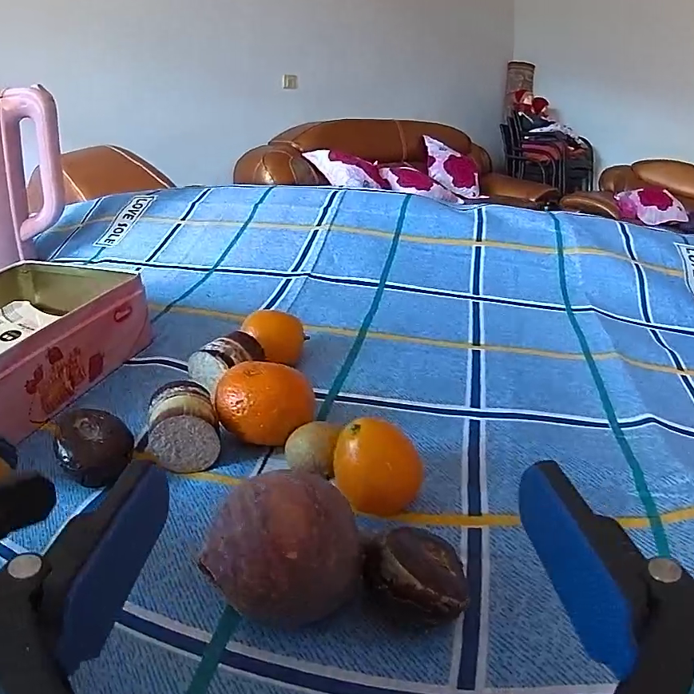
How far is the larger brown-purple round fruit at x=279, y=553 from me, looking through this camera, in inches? 4.8 in
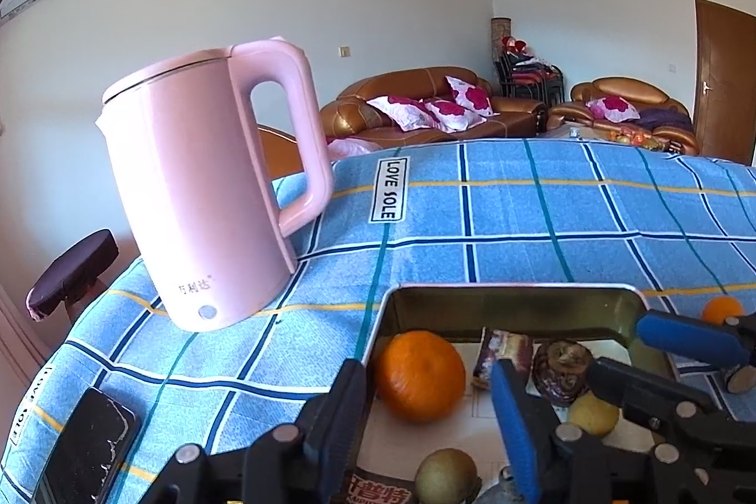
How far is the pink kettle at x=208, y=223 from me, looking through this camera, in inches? 8.4 in
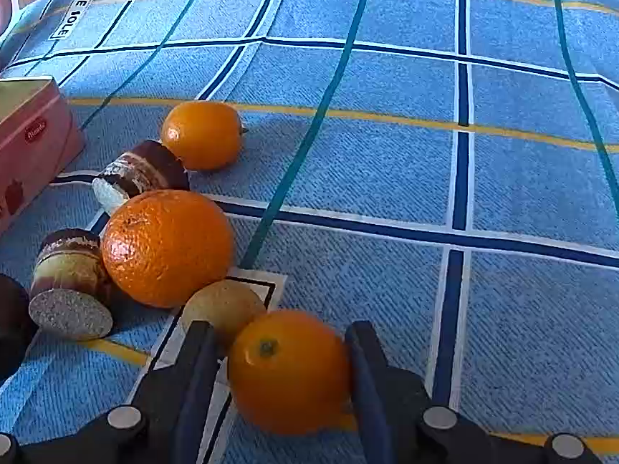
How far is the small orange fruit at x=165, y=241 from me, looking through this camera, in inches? 5.4 in
